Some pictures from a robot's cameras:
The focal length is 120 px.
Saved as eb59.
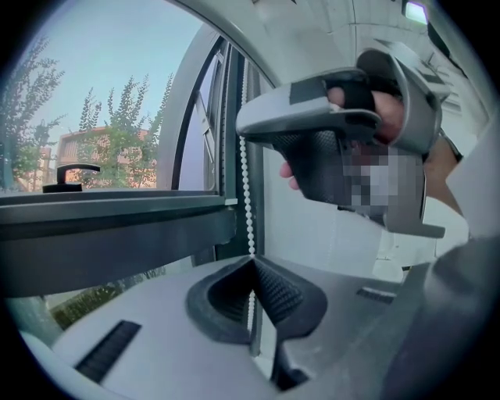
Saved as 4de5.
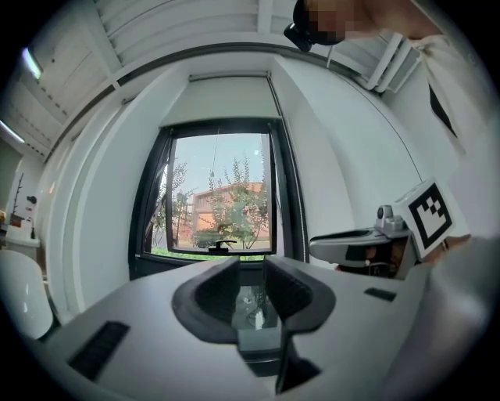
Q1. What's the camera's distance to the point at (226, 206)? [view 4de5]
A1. ~0.680 m

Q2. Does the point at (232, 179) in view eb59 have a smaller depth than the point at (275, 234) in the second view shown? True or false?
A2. true

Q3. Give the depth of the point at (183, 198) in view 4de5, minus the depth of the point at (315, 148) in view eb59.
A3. 0.574 m

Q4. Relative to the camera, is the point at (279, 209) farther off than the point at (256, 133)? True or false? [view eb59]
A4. true

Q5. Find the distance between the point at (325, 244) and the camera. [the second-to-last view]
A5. ~0.189 m

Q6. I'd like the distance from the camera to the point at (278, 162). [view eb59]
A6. ~0.234 m

